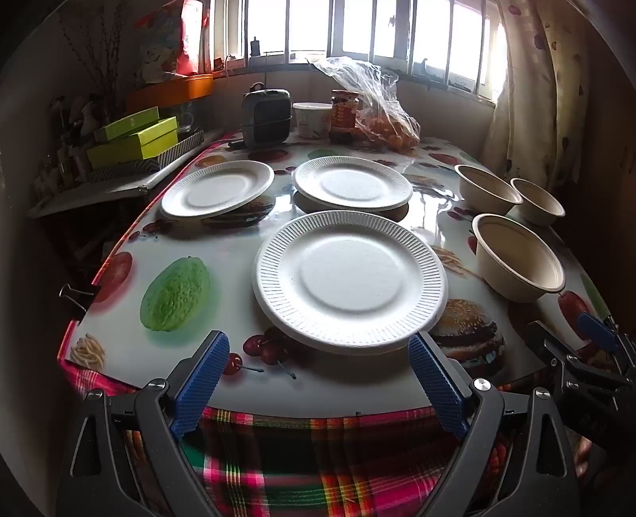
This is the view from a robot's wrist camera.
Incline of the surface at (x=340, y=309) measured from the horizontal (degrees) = 3
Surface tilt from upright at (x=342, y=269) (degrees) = 90
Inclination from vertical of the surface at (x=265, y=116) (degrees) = 3
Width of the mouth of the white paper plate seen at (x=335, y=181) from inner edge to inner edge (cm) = 15.5
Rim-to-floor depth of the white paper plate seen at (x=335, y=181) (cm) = 1.4
